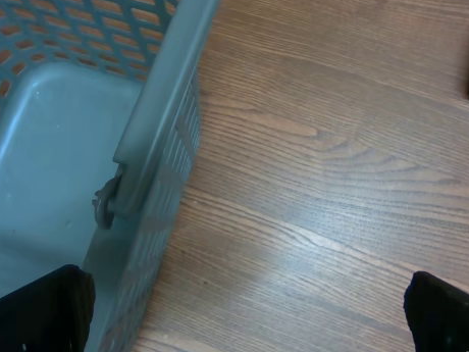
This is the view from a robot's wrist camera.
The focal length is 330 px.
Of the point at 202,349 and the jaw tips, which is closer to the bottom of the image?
the point at 202,349
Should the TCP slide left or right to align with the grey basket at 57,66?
left
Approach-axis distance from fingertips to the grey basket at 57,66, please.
34.4 cm
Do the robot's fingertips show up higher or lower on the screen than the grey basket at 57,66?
lower
